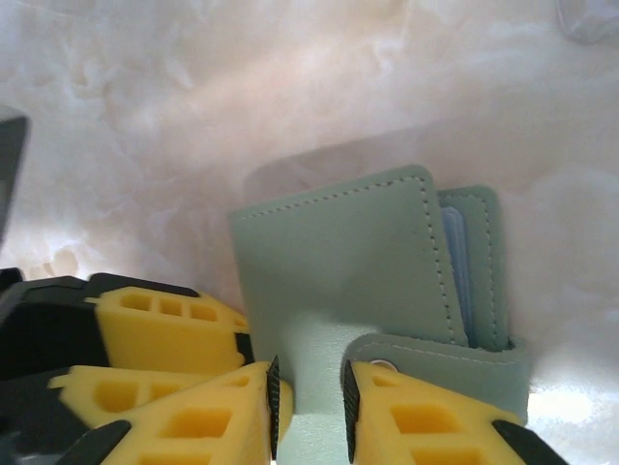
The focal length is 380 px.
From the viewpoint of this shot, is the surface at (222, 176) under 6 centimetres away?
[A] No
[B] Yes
[A]

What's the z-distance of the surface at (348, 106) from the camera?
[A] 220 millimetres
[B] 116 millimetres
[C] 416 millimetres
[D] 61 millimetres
[B]

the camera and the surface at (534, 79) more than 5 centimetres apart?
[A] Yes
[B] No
[A]

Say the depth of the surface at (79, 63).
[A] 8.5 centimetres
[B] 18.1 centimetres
[B]

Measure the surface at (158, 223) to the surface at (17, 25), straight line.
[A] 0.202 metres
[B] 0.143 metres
[B]

